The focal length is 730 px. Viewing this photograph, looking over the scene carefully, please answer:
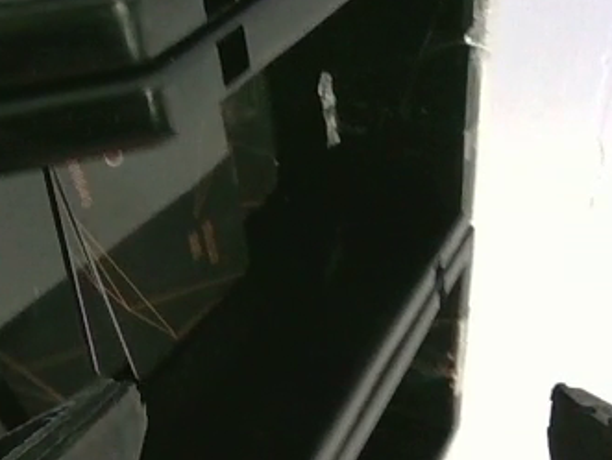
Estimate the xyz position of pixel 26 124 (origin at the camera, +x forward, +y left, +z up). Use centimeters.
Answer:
(9.4, 3.4, 1.3)

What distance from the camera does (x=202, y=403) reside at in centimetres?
19.3

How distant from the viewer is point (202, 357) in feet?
0.678

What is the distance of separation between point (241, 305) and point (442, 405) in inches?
5.04

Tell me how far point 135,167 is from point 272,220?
6.8cm

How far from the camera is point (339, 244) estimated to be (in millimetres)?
241

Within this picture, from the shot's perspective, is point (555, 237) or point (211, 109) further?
point (555, 237)

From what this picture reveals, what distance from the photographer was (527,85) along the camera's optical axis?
14.00 inches

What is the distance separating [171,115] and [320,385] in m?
0.114

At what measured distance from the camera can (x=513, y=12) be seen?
0.354 m

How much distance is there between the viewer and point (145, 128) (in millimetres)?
96

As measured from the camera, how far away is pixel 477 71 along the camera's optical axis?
215mm

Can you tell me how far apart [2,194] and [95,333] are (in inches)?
1.89

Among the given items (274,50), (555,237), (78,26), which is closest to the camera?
(78,26)

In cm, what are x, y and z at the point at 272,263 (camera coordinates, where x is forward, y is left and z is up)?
(23.6, 1.0, -1.1)

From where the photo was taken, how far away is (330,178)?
0.258m

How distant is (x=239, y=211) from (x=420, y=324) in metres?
0.069

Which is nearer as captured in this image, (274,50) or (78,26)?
(78,26)

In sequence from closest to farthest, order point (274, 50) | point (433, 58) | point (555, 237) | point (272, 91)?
point (274, 50)
point (433, 58)
point (272, 91)
point (555, 237)

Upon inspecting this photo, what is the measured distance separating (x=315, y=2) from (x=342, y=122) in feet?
0.397

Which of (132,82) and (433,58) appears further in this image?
(433,58)

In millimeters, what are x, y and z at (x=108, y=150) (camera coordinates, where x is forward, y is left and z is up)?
(98, 25, 10)

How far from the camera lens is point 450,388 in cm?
30.1
